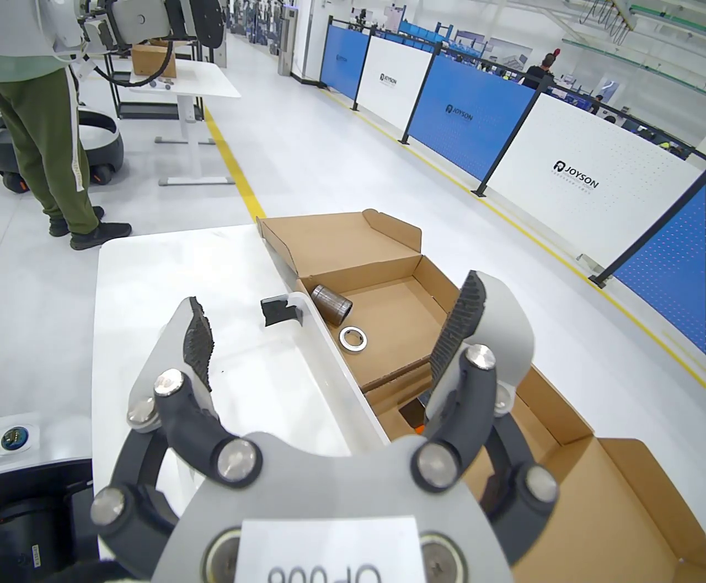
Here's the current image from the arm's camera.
As seen in the photo, which lies farther from the camera: the spot at pixel (365, 76) or the spot at pixel (256, 136)?
Answer: The spot at pixel (365, 76), I'd say.
Compute the norm of the vector from the spot at pixel (50, 412) to the spot at pixel (256, 136). (in m)
Answer: About 2.75 metres, straight-line.
Let me know whether the spot at pixel (560, 450) is farther from the camera than 0.77 metres. Write 1 for yes and 0 for no.
Answer: 0
Find the depth of the spot at pixel (50, 412). (in m)
Answer: About 0.80 metres.
Tell me the distance from the viewpoint to the spot at pixel (117, 418). (in m)
Answer: Its depth is about 0.32 metres.
What depth does the camera see the spot at pixel (434, 25) at, in m?
Answer: 3.91 metres or so.
Tell me how far it is between the spot at pixel (365, 76) and the spot at pixel (470, 263). (in m)
Answer: I'd say 3.84 metres.
Guess how far the spot at pixel (470, 263) is from the lens. (in m)
Answer: Estimated at 1.91 metres.
